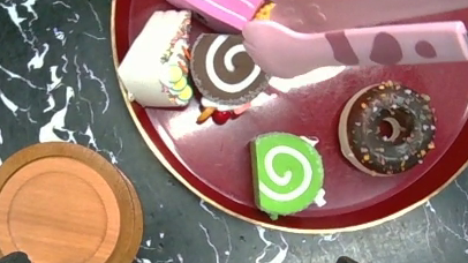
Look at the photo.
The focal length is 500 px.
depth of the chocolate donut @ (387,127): 37.0 centimetres
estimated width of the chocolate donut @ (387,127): 6.7 centimetres
